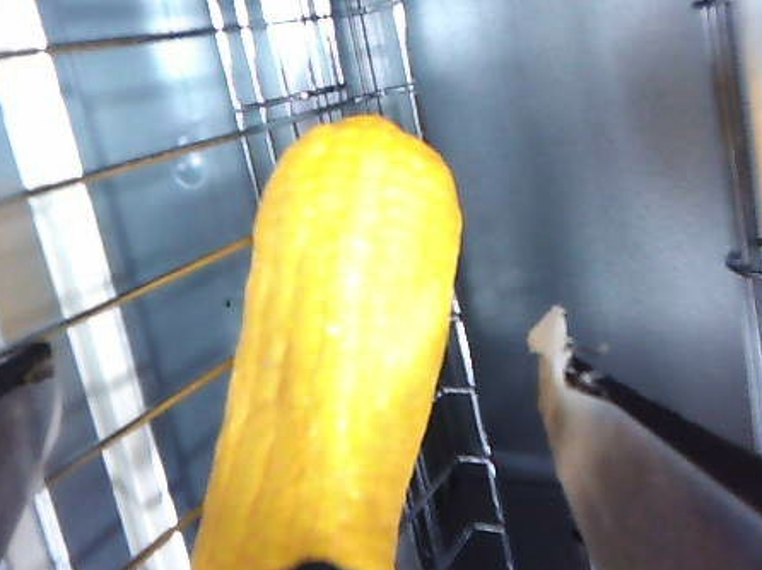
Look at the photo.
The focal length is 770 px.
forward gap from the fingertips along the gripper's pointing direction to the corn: 0.9 cm
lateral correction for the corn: 0.8 cm to the right
